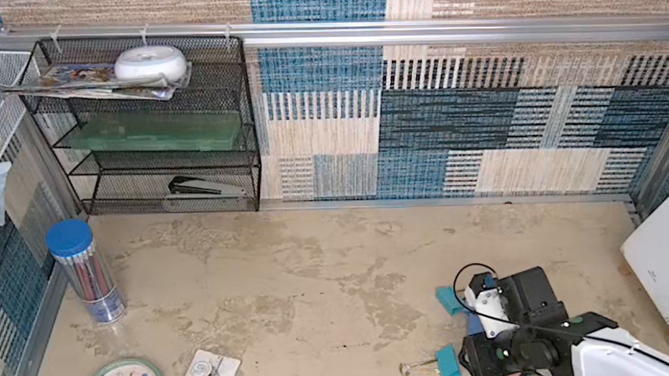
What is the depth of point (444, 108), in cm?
110.6
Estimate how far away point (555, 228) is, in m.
1.189
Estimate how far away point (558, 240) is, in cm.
117.0
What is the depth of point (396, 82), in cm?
106.2
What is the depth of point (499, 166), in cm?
121.1
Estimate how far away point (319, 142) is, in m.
1.157
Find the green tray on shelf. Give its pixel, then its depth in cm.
(158, 133), 98.5 cm
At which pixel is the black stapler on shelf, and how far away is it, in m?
(180, 184), 1.117 m
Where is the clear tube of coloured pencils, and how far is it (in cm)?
(70, 242), 92.9 cm
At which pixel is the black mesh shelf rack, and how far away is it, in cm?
(165, 125), 108.6 cm
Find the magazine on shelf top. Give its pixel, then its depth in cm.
(157, 77), 80.7 cm
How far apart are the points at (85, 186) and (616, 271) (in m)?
1.048
